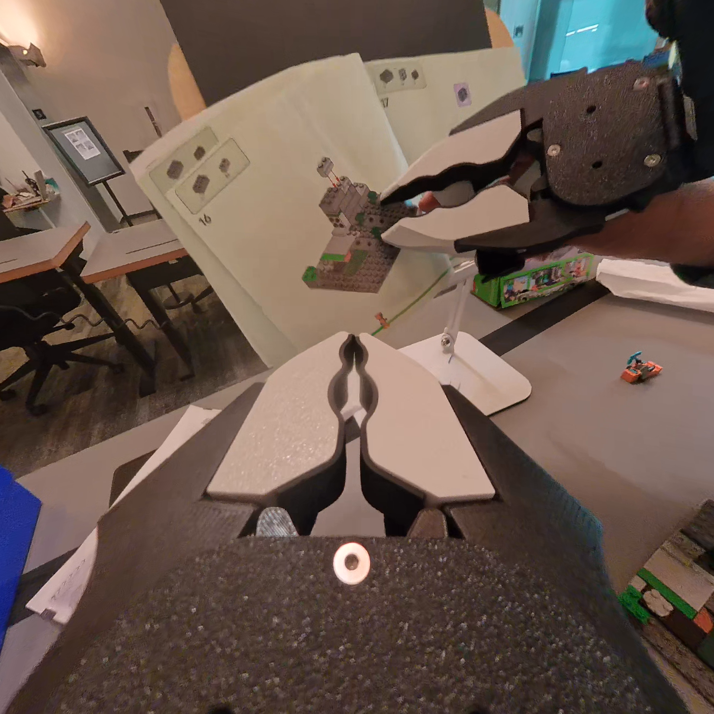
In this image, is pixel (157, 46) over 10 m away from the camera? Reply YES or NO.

NO

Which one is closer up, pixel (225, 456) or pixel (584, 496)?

pixel (225, 456)

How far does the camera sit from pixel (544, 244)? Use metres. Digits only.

0.164

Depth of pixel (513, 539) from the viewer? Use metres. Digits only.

0.056

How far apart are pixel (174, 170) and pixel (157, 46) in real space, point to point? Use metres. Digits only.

6.759

